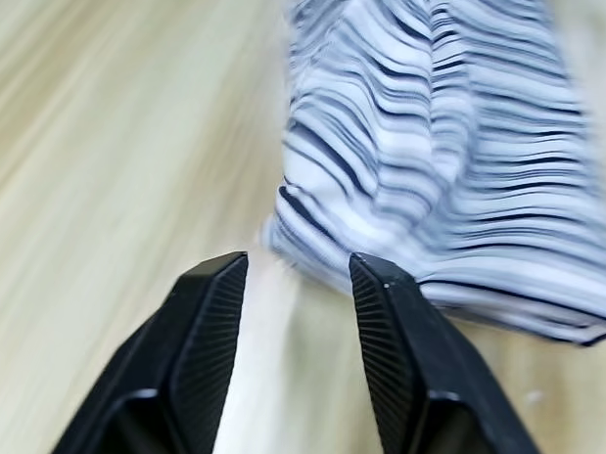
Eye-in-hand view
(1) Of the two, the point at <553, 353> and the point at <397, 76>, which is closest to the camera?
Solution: point at <553, 353>
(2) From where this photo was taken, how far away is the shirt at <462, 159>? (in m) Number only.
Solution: 0.152
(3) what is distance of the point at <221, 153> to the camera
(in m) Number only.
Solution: 0.171
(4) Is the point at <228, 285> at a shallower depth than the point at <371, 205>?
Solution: Yes
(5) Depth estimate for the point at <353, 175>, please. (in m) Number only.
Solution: 0.147
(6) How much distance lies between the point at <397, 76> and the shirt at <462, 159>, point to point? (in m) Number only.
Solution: 0.064
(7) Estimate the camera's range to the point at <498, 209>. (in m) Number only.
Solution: 0.142
